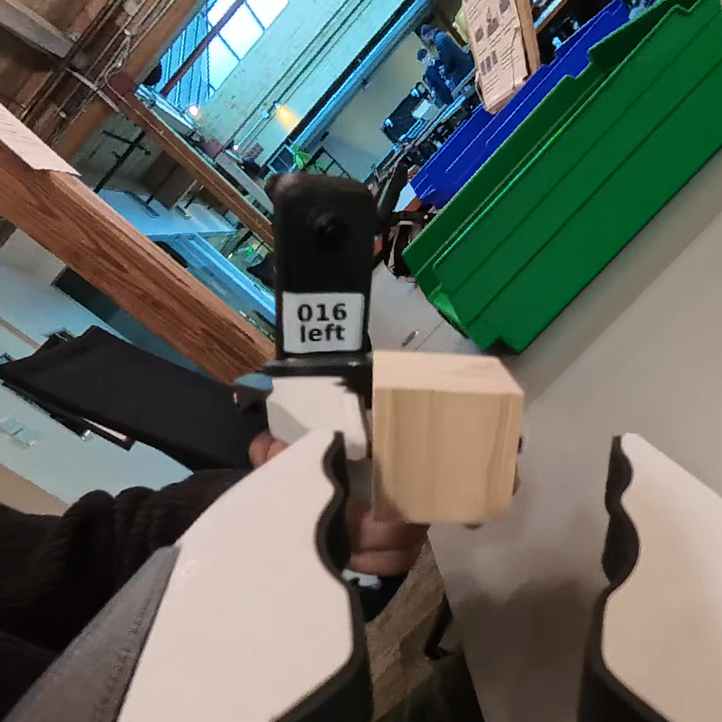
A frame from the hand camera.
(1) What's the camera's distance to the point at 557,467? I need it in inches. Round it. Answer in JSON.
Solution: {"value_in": 12}
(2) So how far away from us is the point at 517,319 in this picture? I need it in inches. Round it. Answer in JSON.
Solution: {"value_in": 18}
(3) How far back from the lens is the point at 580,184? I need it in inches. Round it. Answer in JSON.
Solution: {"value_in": 17}
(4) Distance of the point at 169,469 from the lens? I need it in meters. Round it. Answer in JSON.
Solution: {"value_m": 5.13}
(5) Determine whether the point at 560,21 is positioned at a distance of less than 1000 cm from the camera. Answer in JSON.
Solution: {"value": true}
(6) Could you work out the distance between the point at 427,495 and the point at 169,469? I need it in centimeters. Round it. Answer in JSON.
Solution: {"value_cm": 529}
